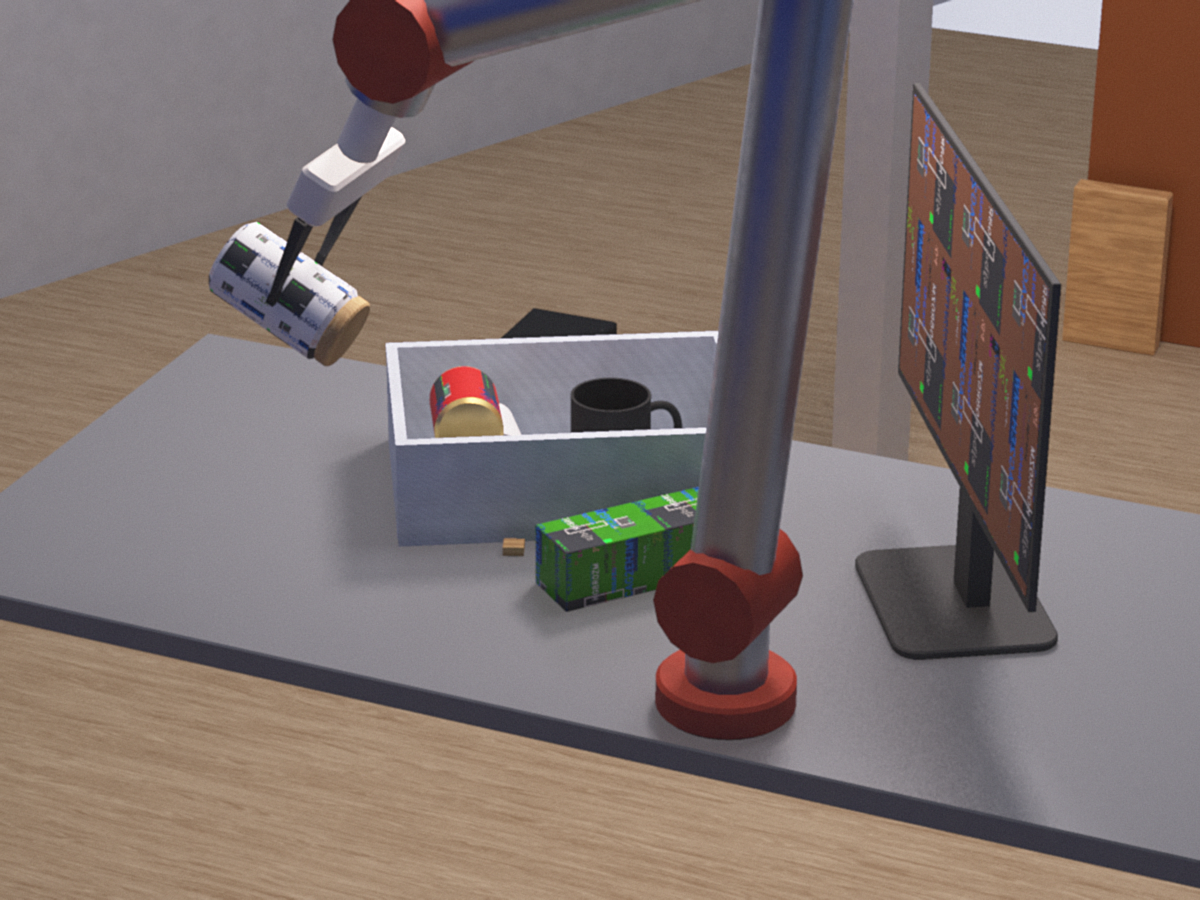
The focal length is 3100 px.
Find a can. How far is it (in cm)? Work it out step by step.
Position in the image: (465, 405)
Edges: (430, 404), (497, 400)
Size in the image = √((497 − 430)² + (404 − 400)²) = 67 px
Actual size ≈ 7.3 cm
Distance from the camera = focal length × actual size ÷ size in the image = 3100 × 7.3 ÷ 67 = 337.8 cm
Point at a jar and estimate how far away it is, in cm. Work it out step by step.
Position in the image: (303, 299)
Edges: (223, 249), (354, 340)
Size in the image = √((354 − 223)² + (340 − 249)²) = 160 px
Actual size ≈ 15.6 cm
Distance from the camera = focal length × actual size ÷ size in the image = 3100 × 15.6 ÷ 160 = 302.2 cm
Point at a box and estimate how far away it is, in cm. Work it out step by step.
Position in the image: (613, 549)
Edges: (610, 508), (631, 595)
Size in the image = √((631 − 610)² + (595 − 508)²) = 89 px
Actual size ≈ 9.3 cm
Distance from the camera = focal length × actual size ÷ size in the image = 3100 × 9.3 ÷ 89 = 323.9 cm
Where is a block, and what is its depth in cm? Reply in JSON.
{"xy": [513, 547], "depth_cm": 325.8}
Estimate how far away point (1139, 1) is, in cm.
580.9
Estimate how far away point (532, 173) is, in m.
6.883
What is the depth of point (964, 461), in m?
3.081
